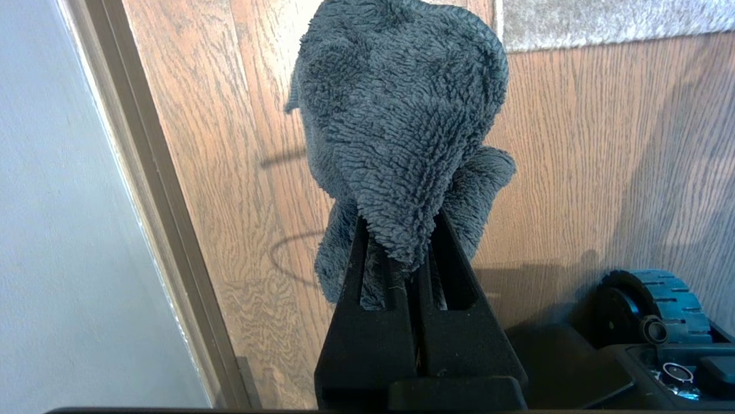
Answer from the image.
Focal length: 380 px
<question>How far back from the lens is point <92, 224>? Tell me briefly.</question>
<answer>In this image, the depth of point <92, 224> is roughly 0.368 m.</answer>
<question>Need to know the nearer one: point <297, 290> or point <523, 176>. Tell me briefly.</question>
<answer>Of point <297, 290> and point <523, 176>, the shallower in depth is point <523, 176>.</answer>
<question>Work out how much farther point <292, 268> lies from the camera than point <573, 351> does. Tell me briefly.</question>
<answer>Subtracting the depth of point <573, 351> from that of point <292, 268> gives 0.111 m.</answer>
<question>What depth does the camera see point <571, 55> at? Tell me briefly.</question>
<answer>Relative to the camera, point <571, 55> sits at a depth of 0.431 m.</answer>
